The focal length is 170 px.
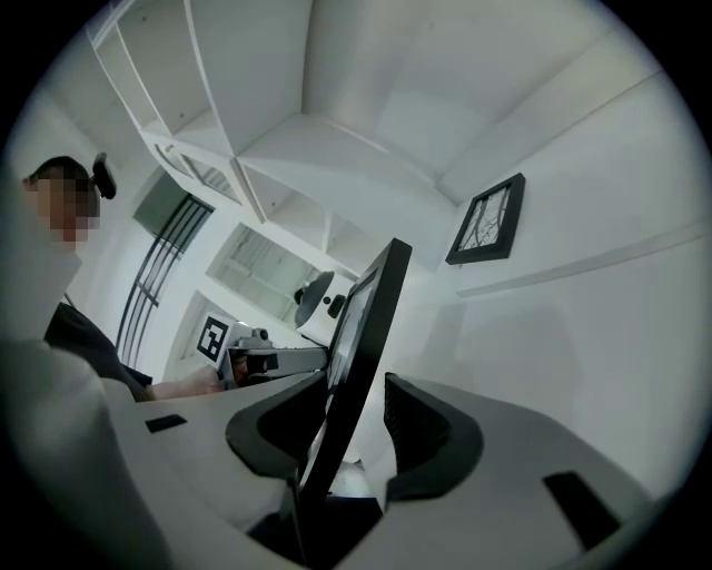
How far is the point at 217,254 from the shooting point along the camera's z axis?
1.712 m

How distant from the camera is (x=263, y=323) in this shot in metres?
1.715

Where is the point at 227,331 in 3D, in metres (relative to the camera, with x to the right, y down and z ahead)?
(-0.165, 0.053, 0.182)

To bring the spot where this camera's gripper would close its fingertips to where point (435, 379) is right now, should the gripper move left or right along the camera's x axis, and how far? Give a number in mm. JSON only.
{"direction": "right", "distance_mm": 107}

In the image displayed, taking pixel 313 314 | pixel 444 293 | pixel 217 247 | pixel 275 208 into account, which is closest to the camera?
pixel 444 293

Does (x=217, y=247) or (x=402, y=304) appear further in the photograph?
(x=217, y=247)

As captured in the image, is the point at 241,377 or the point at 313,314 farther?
the point at 313,314

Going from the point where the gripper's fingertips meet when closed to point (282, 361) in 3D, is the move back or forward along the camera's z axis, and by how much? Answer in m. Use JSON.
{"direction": "forward", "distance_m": 0.076}

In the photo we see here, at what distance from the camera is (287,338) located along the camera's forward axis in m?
1.740

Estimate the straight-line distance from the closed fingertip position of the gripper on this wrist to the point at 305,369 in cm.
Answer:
10.4

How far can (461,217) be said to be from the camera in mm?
339

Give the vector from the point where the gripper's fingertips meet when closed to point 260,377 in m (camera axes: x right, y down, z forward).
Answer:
(-0.116, 0.062, 0.080)

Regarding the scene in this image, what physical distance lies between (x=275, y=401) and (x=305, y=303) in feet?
3.588

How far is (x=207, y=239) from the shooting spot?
1687 millimetres

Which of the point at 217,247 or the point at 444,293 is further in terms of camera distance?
the point at 217,247

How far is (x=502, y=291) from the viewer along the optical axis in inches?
6.35

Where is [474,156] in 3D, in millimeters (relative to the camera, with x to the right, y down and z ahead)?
(256, -288, 260)

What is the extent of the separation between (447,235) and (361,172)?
24.8 cm

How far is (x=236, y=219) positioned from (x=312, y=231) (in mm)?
1974

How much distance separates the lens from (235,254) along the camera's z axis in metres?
2.262

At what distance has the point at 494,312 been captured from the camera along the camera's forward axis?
0.526ft

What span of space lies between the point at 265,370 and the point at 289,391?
14.5 cm

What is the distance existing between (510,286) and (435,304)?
134 mm

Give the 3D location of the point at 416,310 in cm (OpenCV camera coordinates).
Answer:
(12.2, 4.1, 32.6)

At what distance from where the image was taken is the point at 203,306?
6.675ft

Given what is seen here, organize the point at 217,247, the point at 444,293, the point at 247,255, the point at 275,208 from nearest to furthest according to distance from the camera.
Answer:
the point at 444,293, the point at 275,208, the point at 217,247, the point at 247,255

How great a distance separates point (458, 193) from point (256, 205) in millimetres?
584
